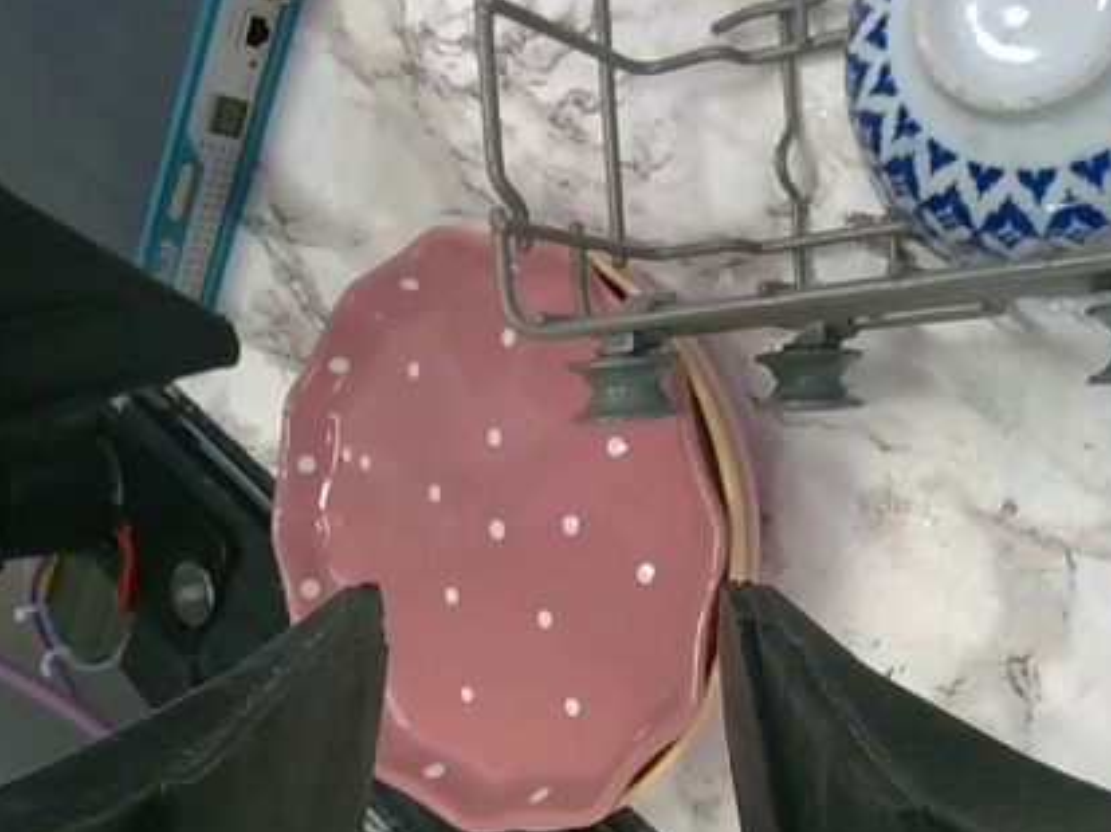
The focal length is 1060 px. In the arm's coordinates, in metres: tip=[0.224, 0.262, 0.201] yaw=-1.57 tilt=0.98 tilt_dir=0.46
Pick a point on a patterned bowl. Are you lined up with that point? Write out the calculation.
Patterned bowl: at (1101, 25)
Where the gripper would land if lowered vertically: (938, 518)
Gap right in the picture ≈ 0.053 m
Gap up in the picture ≈ 0.108 m
Picture right, in the arm's axes = (cos(yaw), sin(yaw)) = (cos(-1.57), sin(-1.57)) = (0.001, -1.000)
Picture up, in the arm's axes = (-sin(yaw), cos(yaw)) = (1.000, 0.001)
Move = gap right × picture right + gap up × picture up = 0.053 × (0.001, -1.000) + 0.108 × (1.000, 0.001) = (0.108, -0.053) m
Target = tip + move = (0.224, 0.262) + (0.108, -0.053) = (0.332, 0.209) m
Distance to move = √(0.108² + (-0.053)²) = 0.120 m
Lined up (within 0.02 m)? 0.120 ≥ 0.02, so no
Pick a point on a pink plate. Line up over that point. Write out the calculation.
Pink plate: at (546, 554)
Where the gripper would land if lowered vertically: (938, 518)
Gap right in the picture ≈ -0.117 m
Gap up in the picture ≈ -0.013 m
Picture right, in the arm's axes = (cos(yaw), sin(yaw)) = (cos(-1.57), sin(-1.57)) = (0.001, -1.000)
Picture up, in the arm's axes = (-sin(yaw), cos(yaw)) = (1.000, 0.001)
Move = gap right × picture right + gap up × picture up = -0.117 × (0.001, -1.000) + (-0.013) × (1.000, 0.001) = (-0.013, 0.117) m
Target = tip + move = (0.224, 0.262) + (-0.013, 0.117) = (0.211, 0.379) m
Distance to move = √((-0.013)² + 0.117²) = 0.118 m
Lined up before the move (within 0.02 m)? 0.118 ≥ 0.02, so no
